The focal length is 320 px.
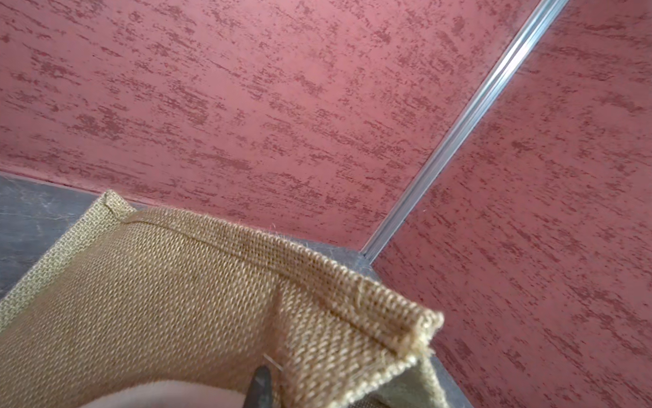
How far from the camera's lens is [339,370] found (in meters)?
0.080

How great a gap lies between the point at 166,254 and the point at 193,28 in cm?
44.7

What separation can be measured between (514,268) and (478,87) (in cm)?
41.8

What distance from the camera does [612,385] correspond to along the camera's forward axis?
24.17 inches

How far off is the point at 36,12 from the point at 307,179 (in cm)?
53.7

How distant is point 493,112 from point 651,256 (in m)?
0.400

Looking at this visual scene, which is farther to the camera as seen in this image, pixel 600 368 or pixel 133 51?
pixel 600 368

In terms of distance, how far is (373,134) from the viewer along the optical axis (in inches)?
30.31

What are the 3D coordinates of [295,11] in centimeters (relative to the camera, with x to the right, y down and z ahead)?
(-5.5, -30.2, 52.8)

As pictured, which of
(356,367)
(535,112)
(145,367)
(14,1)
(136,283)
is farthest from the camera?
(535,112)

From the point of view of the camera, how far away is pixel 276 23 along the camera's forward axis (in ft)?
1.717

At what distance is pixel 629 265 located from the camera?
631mm

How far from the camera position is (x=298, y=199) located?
773mm

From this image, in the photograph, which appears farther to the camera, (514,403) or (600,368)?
(514,403)

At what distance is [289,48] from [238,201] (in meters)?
0.315

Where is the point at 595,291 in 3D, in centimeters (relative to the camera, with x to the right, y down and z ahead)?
(48.2, 14.9, 65.3)

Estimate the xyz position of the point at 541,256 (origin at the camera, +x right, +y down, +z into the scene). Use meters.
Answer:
(0.434, 0.100, 0.723)

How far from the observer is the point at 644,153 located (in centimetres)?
65.0

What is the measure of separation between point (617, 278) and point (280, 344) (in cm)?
75.6

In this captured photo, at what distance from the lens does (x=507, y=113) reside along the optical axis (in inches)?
32.67

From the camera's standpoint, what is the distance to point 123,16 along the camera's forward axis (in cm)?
41.8

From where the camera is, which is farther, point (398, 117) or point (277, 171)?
point (398, 117)

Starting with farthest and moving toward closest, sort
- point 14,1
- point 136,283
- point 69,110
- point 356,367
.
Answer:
point 69,110 > point 14,1 > point 136,283 > point 356,367
